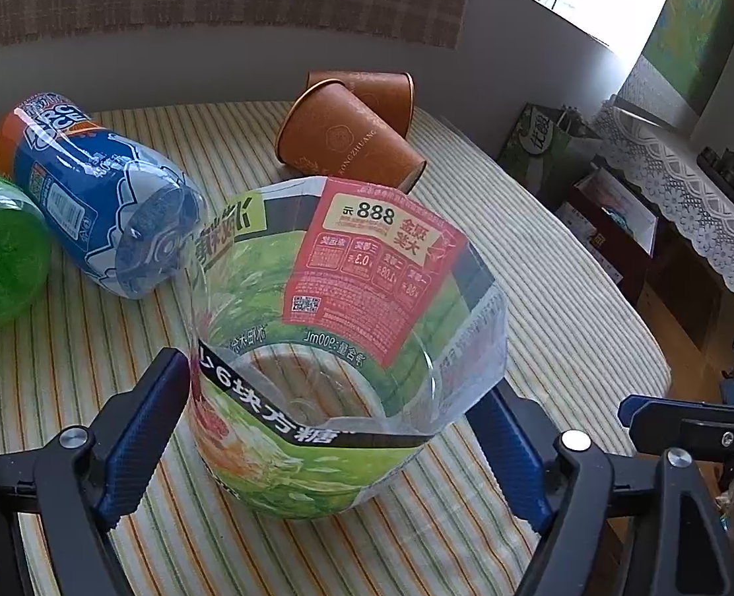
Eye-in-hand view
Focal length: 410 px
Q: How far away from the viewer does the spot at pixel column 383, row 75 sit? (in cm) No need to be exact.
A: 30 cm
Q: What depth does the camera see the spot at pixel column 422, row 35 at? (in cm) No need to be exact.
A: 42 cm
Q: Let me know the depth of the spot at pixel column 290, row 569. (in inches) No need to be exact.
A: 5 in
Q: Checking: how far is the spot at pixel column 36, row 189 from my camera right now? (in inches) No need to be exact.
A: 5 in
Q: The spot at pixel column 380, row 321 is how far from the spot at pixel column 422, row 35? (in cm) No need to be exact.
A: 43 cm
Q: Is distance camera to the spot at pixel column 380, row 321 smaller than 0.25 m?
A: yes
